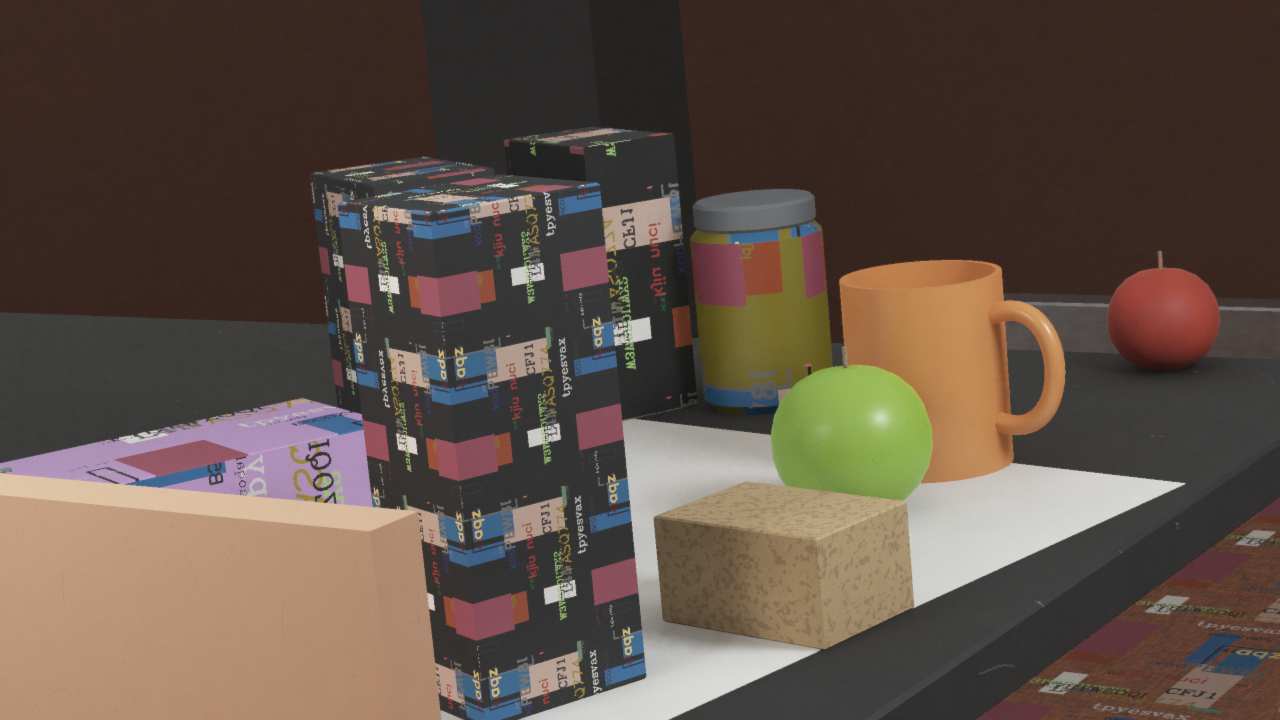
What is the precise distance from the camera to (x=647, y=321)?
141.4 centimetres

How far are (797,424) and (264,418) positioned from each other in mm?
265

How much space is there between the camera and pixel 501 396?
2.985 feet

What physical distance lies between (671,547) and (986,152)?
3195mm

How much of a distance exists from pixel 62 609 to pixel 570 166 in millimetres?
708

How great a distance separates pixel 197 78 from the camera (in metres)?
5.119

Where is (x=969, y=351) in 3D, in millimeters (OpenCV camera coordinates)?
(161, -4, 1208)

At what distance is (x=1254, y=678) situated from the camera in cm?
282.0

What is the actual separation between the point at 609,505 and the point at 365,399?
0.335ft

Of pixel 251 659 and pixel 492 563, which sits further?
pixel 492 563

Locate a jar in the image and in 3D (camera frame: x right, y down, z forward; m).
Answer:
[759,297], at (0.067, -0.035, 1.381)

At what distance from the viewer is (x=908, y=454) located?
1.141 metres

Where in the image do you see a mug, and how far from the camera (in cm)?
(951, 355), 120.5 cm

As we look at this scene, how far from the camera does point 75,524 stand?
0.712m

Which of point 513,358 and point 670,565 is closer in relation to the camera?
point 513,358

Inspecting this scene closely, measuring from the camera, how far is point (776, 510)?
1.015 metres

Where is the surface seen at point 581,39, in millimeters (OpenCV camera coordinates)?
(-63, -347, 2678)

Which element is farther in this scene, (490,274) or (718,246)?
(718,246)

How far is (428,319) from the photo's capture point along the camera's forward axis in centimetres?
89.9
